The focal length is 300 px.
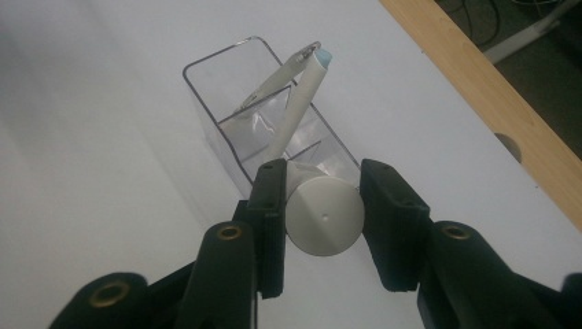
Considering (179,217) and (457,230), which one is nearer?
(457,230)

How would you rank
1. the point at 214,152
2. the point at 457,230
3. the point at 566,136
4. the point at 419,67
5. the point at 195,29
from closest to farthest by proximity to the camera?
the point at 457,230 < the point at 214,152 < the point at 195,29 < the point at 419,67 < the point at 566,136

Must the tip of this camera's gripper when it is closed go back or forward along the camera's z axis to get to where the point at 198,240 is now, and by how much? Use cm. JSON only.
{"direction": "forward", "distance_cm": 14.4}

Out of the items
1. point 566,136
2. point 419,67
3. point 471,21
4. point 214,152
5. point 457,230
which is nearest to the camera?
point 457,230

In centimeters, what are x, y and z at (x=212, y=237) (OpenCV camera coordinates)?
(-1.8, 1.7, 6.7)

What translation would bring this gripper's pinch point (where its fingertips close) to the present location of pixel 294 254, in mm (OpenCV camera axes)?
(-6, 73, 153)

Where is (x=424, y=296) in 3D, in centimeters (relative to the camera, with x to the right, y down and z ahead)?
(3.1, 3.1, 7.0)

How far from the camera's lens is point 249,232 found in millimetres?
69

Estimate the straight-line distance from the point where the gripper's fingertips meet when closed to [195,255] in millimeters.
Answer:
181

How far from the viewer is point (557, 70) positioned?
1317 mm

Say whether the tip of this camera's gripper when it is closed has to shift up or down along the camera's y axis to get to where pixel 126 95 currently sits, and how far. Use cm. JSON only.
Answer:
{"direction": "up", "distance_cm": 7.4}

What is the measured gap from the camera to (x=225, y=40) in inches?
12.80

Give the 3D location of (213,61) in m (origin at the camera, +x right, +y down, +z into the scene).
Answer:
(-0.052, -0.070, 0.201)

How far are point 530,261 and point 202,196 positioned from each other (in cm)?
32.8

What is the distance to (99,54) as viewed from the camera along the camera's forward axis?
297 millimetres

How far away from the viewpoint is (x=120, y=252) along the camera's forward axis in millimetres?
244

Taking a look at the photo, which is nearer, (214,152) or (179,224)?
(179,224)

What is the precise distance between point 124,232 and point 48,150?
101 millimetres

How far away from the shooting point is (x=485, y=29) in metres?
1.382

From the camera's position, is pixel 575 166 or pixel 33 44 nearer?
pixel 33 44

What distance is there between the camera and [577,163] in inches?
14.37

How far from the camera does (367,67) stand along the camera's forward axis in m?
0.341

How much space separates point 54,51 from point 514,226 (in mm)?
495

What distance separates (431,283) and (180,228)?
230 mm

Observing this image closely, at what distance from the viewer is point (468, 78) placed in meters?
0.380

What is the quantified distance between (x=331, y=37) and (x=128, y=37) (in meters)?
0.220
